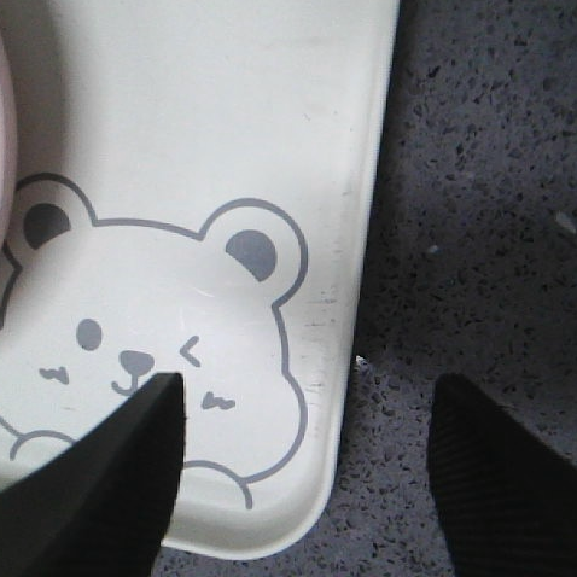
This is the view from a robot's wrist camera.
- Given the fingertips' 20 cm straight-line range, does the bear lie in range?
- Yep
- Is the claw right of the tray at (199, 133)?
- Yep
